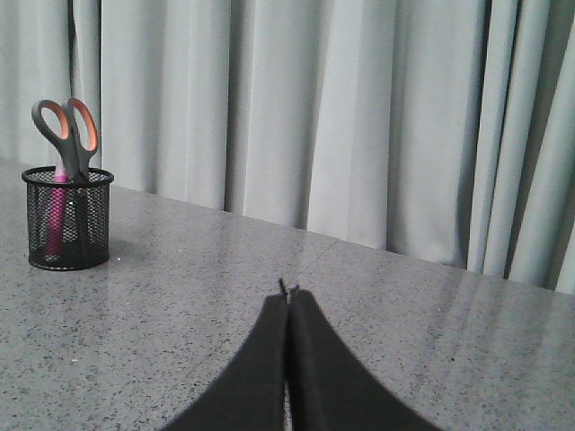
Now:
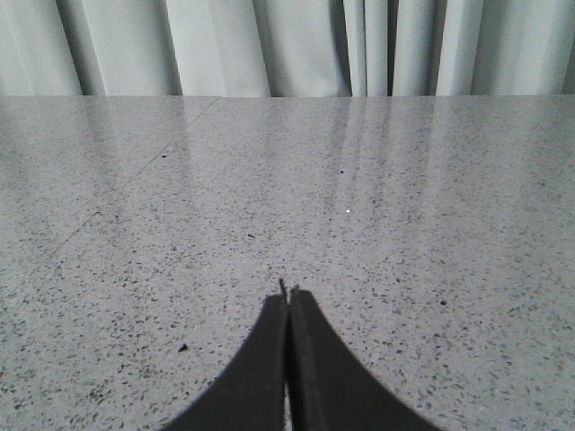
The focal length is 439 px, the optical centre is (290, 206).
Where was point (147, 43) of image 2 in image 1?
[289, 181]
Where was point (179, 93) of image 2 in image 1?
[304, 228]
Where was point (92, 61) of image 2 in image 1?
[239, 185]
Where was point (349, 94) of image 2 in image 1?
[463, 266]
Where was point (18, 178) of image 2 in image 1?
[168, 285]
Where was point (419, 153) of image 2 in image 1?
[534, 359]
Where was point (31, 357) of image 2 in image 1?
out of view
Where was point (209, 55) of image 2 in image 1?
[339, 202]
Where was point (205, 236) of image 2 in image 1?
hidden
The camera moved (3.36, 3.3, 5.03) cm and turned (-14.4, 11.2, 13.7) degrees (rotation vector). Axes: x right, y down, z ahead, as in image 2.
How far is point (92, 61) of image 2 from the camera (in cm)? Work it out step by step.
Same point in image 1: (239, 185)
Lens distortion: small
With the camera's turn undone = (239, 185) rotated by (14.4, -11.2, -13.7) degrees = (127, 93)
Parallax in x = 127 − 92 = 35 px
Pixels from centre = 127 − 290 = -163 px
Depth = (focal length × move right − pixels from centre × move ahead) ÷ parallax = (439 × 3.36 − (-163) × 5.03) ÷ 35 = (1475.04 − (-819.89)) ÷ 35 = 2294.93 ÷ 35 = 65.6 cm
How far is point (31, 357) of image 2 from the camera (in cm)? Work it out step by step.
Same point in image 1: out of view, so can't triangulate
Estimated depth ≈ 20.6 cm
